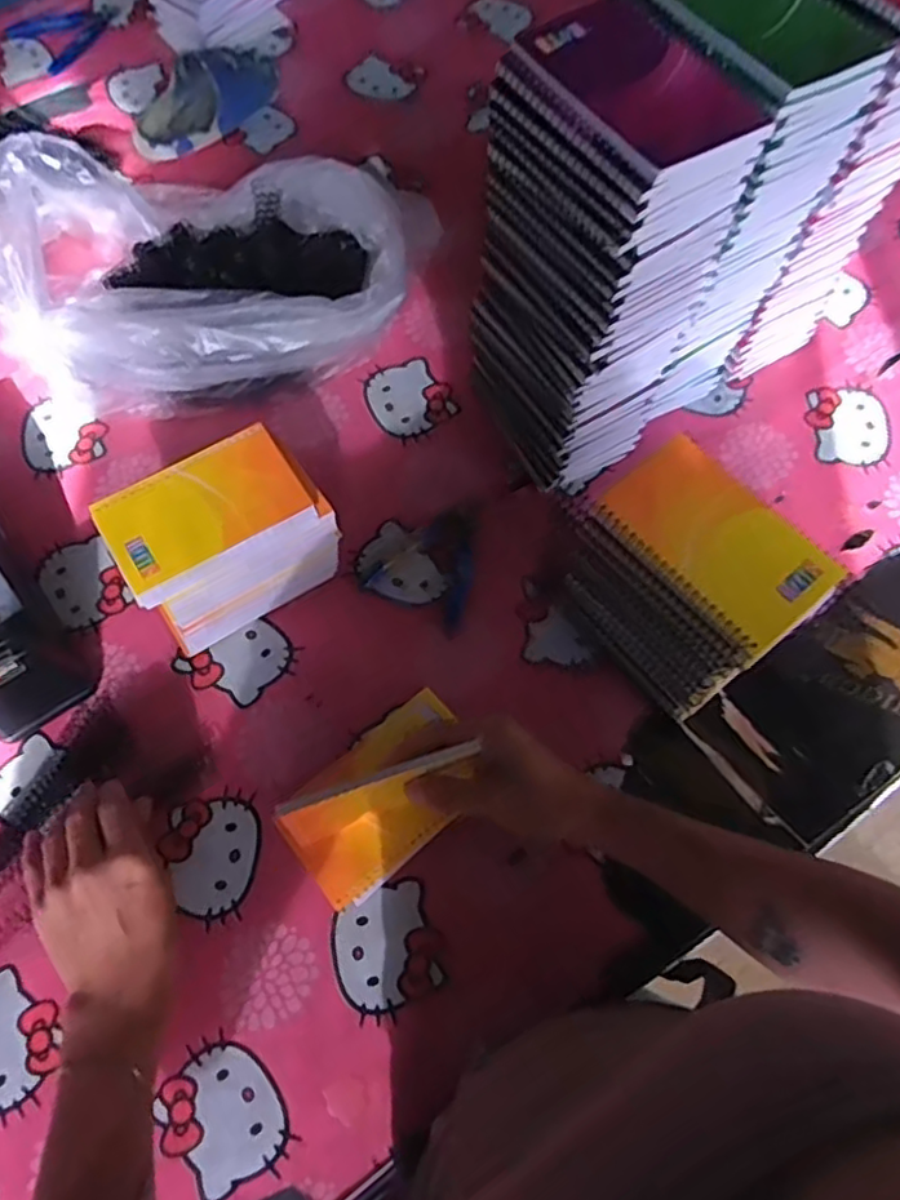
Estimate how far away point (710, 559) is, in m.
0.45
